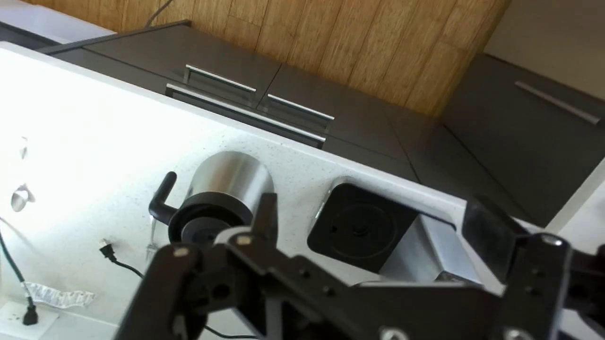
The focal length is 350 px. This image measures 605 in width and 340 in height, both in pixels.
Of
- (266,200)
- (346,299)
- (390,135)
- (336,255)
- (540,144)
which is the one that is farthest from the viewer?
(390,135)

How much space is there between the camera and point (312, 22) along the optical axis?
1372 mm

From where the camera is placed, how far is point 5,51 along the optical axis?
1.880 feet

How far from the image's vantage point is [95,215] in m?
0.728

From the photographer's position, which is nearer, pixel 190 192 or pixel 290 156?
pixel 190 192

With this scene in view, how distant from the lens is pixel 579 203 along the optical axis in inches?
26.97

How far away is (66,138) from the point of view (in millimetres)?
644

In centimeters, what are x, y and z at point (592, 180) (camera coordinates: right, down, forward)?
(55.7, 1.7, 67.3)

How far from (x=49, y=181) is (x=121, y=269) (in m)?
0.248

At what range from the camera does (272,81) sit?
1.072 metres

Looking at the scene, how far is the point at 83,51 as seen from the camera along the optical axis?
0.739 m

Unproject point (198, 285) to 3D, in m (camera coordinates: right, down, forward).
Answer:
(-0.032, 0.034, 0.104)

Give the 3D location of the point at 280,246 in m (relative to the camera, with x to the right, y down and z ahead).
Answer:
(-0.053, 0.164, 0.761)

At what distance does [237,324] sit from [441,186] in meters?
0.603

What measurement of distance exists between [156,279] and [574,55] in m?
1.080

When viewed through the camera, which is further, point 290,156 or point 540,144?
point 540,144

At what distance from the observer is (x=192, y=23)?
4.555 feet

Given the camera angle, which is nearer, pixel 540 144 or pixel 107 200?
pixel 107 200

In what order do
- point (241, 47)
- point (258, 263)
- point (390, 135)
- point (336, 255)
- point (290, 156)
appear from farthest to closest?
1. point (241, 47)
2. point (390, 135)
3. point (336, 255)
4. point (290, 156)
5. point (258, 263)

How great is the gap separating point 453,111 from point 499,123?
0.364 meters

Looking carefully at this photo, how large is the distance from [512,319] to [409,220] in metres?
0.623

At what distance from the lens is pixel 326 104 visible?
1072 millimetres

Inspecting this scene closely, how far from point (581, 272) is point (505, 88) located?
1.161 meters
